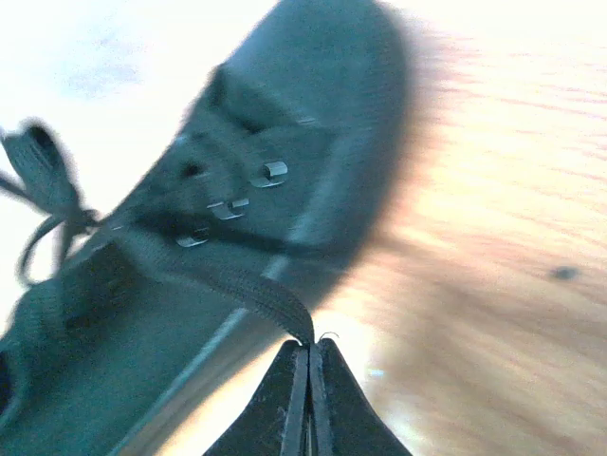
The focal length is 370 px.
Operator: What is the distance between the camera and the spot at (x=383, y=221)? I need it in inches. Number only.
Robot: 5.5
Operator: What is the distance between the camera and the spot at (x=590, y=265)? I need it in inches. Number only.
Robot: 4.2
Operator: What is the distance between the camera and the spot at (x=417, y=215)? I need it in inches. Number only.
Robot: 5.3
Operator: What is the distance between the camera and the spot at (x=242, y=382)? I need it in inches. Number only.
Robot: 5.8
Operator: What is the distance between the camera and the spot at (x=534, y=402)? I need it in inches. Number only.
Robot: 4.1
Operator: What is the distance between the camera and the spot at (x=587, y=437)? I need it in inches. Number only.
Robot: 3.8
